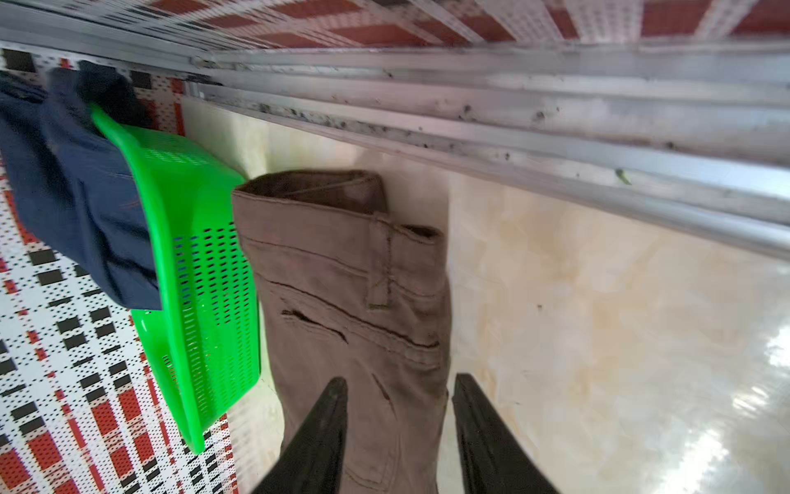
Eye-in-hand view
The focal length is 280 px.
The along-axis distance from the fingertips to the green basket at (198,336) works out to 6.2 inches.
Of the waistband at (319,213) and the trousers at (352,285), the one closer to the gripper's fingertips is the trousers.
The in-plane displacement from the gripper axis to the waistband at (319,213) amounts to 2.0 inches left and 1.0 inches up.
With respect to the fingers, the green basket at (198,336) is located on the left.
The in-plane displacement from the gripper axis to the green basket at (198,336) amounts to 8.4 inches left and 5.0 inches down.
